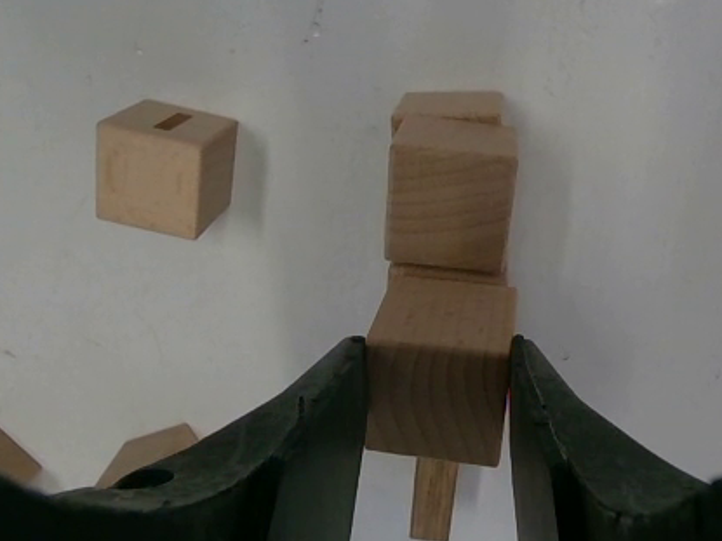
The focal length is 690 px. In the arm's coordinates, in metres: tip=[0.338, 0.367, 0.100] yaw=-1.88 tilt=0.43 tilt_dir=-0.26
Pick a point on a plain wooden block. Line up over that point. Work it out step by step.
Plain wooden block: at (441, 394)
Where the gripper would land: (438, 351)
Offset right in the picture ~ 0.001 m
Offset up in the picture ~ -0.007 m
Picture right, in the arm's axes = (cos(yaw), sin(yaw)) = (cos(-1.88), sin(-1.88)) = (-0.304, -0.953)
Picture up, in the arm's axes = (-sin(yaw), cos(yaw)) = (0.953, -0.304)
Move = offset right * picture right + offset up * picture up = 0.001 * (-0.304, -0.953) + (-0.007) * (0.953, -0.304) = (-0.007, 0.001) m
New position = tip + move = (0.338, 0.367) + (-0.007, 0.001) = (0.331, 0.368) m
Length of the move = sqrt((-0.007)**2 + 0.001**2) = 0.007 m
Lined up already (within 0.02 m)? 0.007 < 0.02, so yes
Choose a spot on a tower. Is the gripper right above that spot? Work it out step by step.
Tower: at (453, 192)
Where the gripper would land: (438, 351)
Offset right in the picture ~ 0.003 m
Offset up in the picture ~ 0.028 m
Picture right, in the arm's axes = (cos(yaw), sin(yaw)) = (cos(-1.88), sin(-1.88)) = (-0.304, -0.953)
Picture up, in the arm's axes = (-sin(yaw), cos(yaw)) = (0.953, -0.304)
Move = offset right * picture right + offset up * picture up = 0.003 * (-0.304, -0.953) + 0.028 * (0.953, -0.304) = (0.026, -0.011) m
New position = tip + move = (0.338, 0.367) + (0.026, -0.011) = (0.364, 0.356) m
Length of the move = sqrt(0.026**2 + (-0.011)**2) = 0.028 m
Lined up (within 0.02 m)? 0.028 >= 0.02, so no
